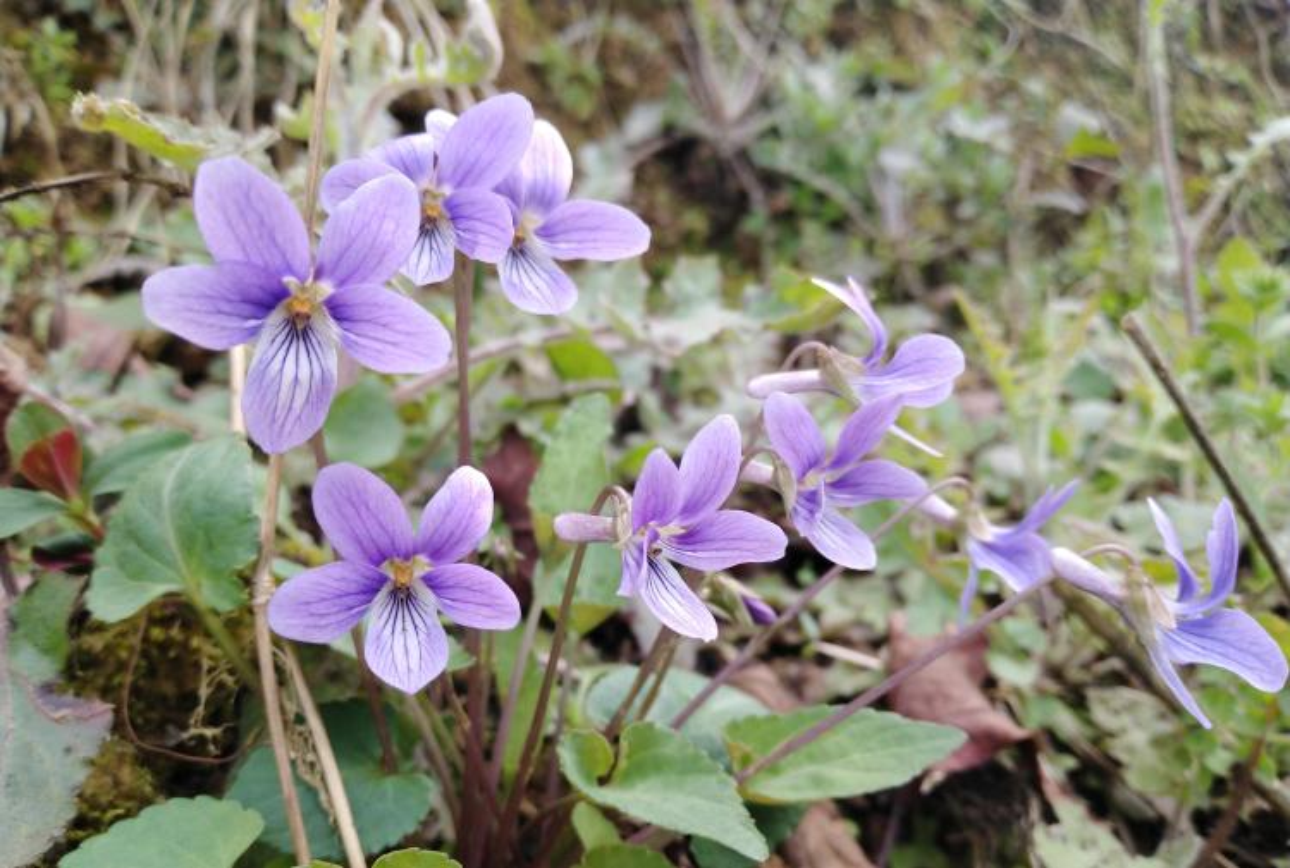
Please report the distance between the lens and the purple violet flower at (298, 294). Roughly is fine. Reply in plain English.
The camera is 11cm from the purple violet flower at (298, 294).
Does the purple violet flower at (298, 294) surpass 4cm in width? (yes/no)
No
camera to the brown stick at (265, 662) distance pls
Roughly is fine. Reply in plain English.
I'd estimate 12cm.
What's the 3D distance the green leaf at (819, 764) to the purple violet flower at (298, 294)? Roughly is fine. Reply in plain English.
Roughly 6cm in a straight line.
